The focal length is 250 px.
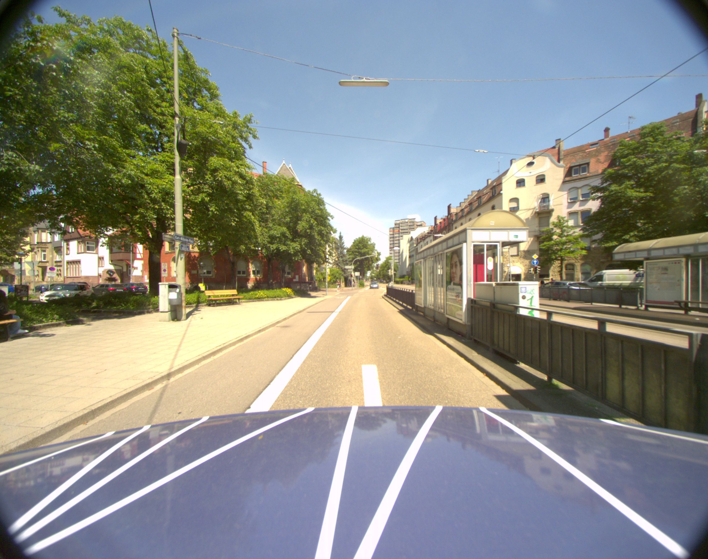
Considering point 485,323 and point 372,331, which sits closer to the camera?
point 485,323

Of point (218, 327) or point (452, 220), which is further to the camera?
point (452, 220)

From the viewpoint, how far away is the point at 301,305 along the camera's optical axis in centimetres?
1610

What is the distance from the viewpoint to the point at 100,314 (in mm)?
10392

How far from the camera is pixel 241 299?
1575cm

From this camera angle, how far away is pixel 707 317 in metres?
8.66

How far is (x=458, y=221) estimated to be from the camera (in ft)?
187

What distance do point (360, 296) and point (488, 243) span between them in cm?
2167

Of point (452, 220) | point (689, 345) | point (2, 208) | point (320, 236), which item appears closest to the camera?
point (689, 345)

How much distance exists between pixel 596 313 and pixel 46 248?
75.1 metres

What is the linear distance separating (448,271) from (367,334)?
298cm

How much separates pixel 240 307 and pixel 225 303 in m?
0.93

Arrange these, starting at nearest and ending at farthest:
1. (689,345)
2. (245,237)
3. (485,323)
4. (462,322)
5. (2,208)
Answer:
(485,323), (462,322), (689,345), (2,208), (245,237)

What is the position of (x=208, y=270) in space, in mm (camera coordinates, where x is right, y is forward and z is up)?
(-19044, 32246, 1479)

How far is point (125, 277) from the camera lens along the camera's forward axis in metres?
42.4

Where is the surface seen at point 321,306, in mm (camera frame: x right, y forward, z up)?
(-2244, 16620, -1609)

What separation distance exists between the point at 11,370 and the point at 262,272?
1326 inches

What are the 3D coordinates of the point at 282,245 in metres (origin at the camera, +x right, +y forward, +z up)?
(-6.17, 20.97, 3.09)

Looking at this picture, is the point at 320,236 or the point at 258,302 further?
the point at 320,236

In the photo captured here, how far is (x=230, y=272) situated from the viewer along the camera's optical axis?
34.1 m

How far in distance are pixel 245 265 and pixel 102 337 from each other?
1203 inches

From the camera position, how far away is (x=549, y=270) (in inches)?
1414

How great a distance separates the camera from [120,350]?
5.60 m
